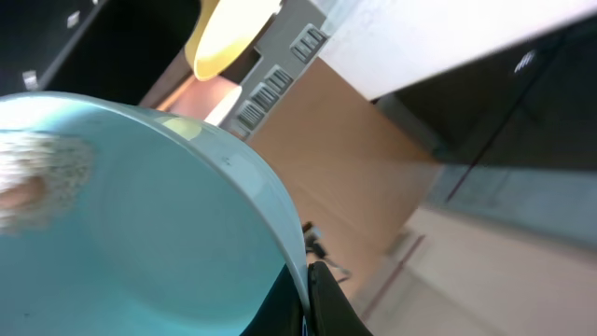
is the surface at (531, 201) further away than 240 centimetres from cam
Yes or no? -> No
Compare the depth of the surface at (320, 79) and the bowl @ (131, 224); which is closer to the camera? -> The bowl @ (131, 224)
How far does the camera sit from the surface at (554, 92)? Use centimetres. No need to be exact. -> 152 centimetres
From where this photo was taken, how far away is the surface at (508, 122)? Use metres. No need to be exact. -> 1.59 metres
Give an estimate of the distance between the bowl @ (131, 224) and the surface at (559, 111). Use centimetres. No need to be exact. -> 190 centimetres
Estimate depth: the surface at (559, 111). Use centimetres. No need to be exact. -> 146 centimetres
